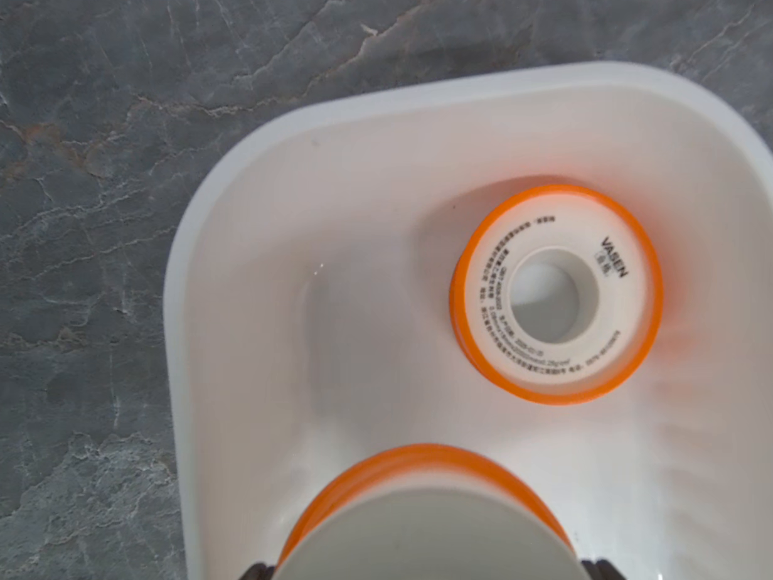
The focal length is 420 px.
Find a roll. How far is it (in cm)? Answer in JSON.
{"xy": [554, 302], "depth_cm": 15.9}
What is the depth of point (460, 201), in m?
0.153
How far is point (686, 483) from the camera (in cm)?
15.1
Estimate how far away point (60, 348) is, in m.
0.180
